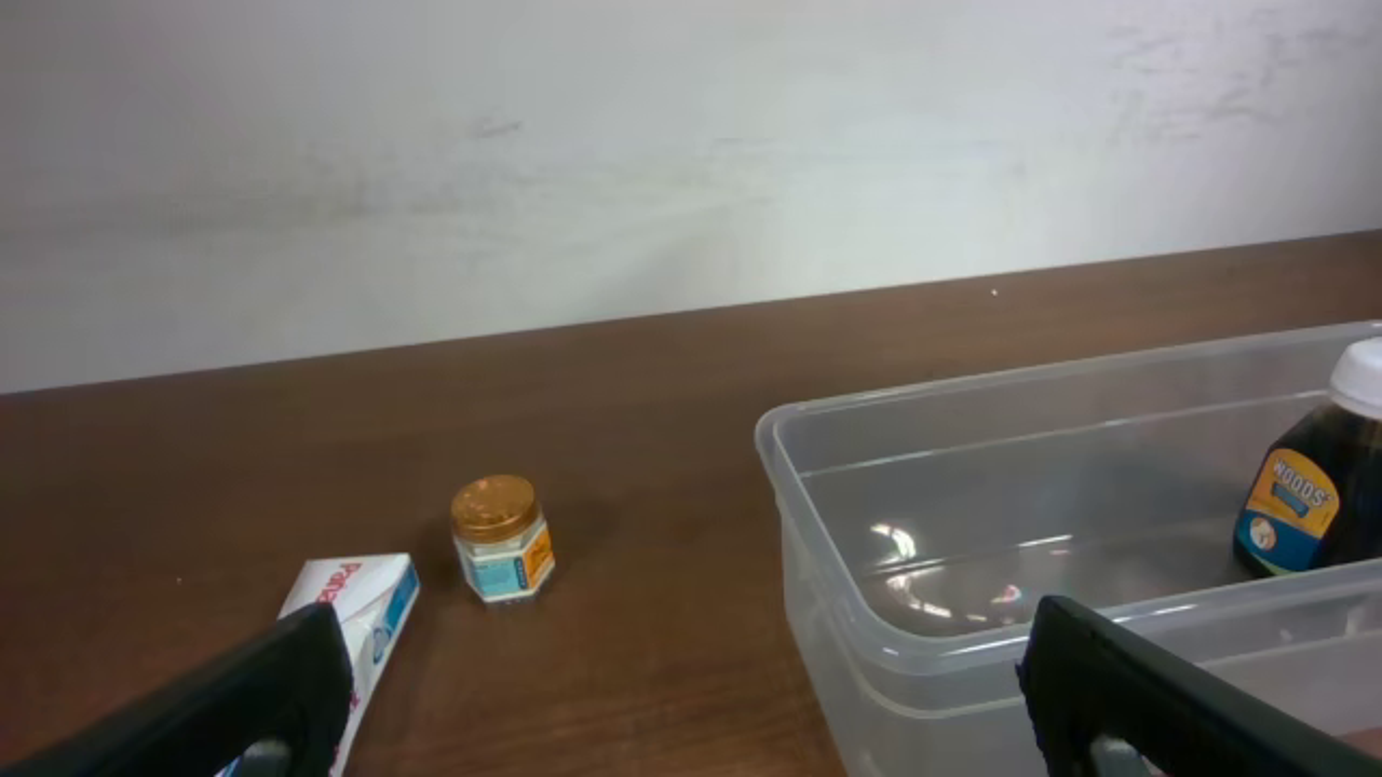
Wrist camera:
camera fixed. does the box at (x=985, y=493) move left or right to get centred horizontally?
left
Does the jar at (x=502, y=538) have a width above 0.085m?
Nope
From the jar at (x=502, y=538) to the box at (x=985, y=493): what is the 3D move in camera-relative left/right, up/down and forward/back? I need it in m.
0.221 to the right, 0.020 up, 0.004 forward
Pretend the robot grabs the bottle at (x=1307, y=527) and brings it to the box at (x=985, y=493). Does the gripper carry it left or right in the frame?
left
